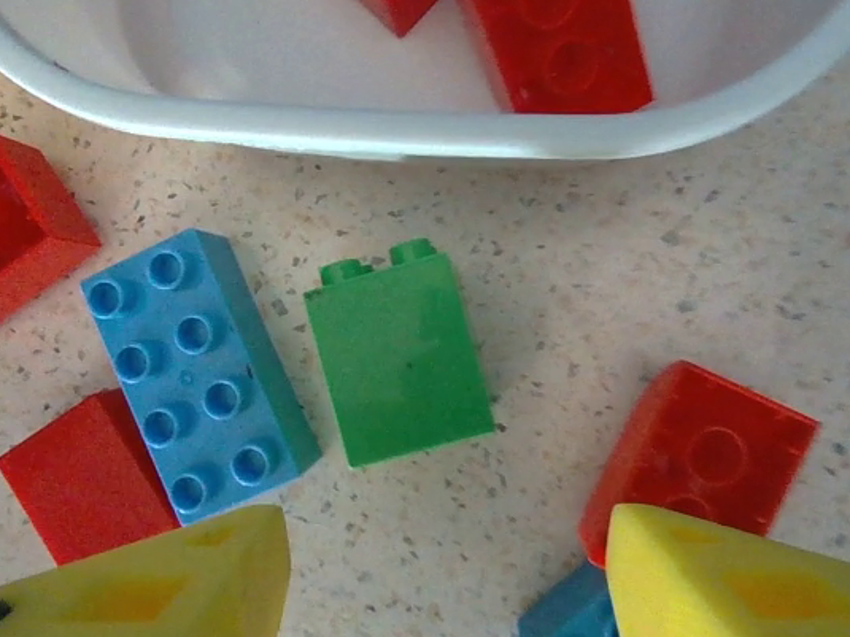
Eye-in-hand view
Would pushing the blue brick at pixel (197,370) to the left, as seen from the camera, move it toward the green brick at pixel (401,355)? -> no
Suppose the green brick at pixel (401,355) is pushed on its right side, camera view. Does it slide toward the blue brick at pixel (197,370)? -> yes
